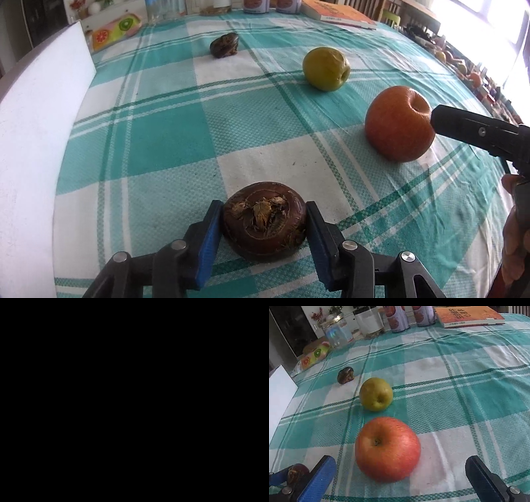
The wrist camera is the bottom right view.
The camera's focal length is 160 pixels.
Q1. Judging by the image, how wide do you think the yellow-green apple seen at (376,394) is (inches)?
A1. 1.9 in

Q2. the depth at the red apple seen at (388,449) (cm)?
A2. 12.6 cm

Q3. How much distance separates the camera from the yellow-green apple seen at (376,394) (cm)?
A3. 20.7 cm

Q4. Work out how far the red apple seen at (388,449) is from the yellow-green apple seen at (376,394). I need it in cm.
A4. 10.0 cm

